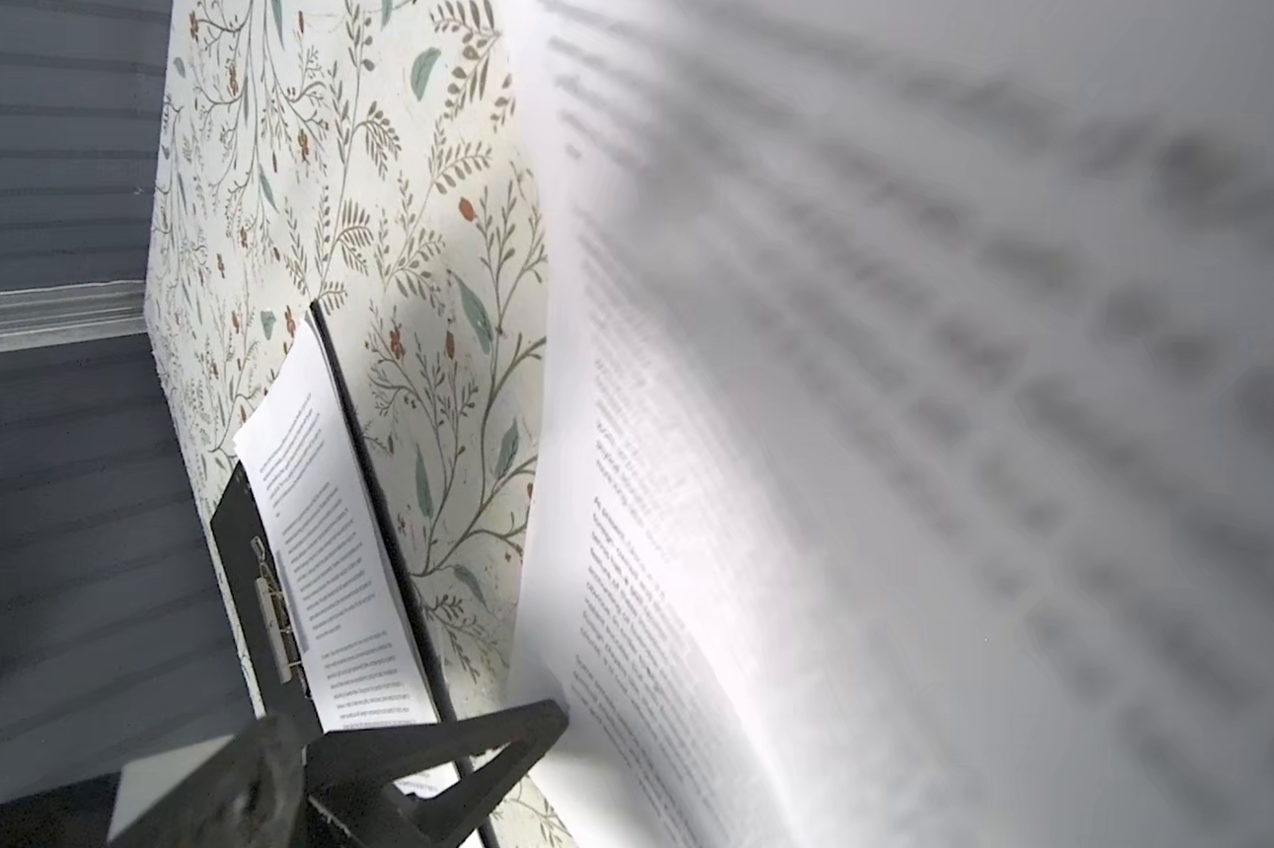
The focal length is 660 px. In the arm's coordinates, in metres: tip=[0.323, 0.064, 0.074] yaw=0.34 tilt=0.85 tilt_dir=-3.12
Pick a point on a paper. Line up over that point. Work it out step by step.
Paper: at (1064, 621)
Going straight down, the gripper lands at: (847, 587)
Offset right in the image ≈ 0.038 m
Offset up in the image ≈ 0.010 m (measured in the arm's xy plane; from this camera angle, the point appears below the landing spot)
Image right, in the arm's axes = (cos(yaw), sin(yaw)) = (cos(0.34), sin(0.34)) = (0.943, 0.333)
Image up, in the arm's axes = (-sin(yaw), cos(yaw)) = (-0.333, 0.943)
Move = offset right × image right + offset up × image up = 0.038 × (0.943, 0.333) + 0.010 × (-0.333, 0.943) = (0.033, 0.022) m
Target = tip + move = (0.323, 0.064) + (0.033, 0.022) = (0.356, 0.086) m
Length of the move = √(0.033² + 0.022²) = 0.040 m
Lined up already (within 0.02 m)? 0.040 ≥ 0.02, so no
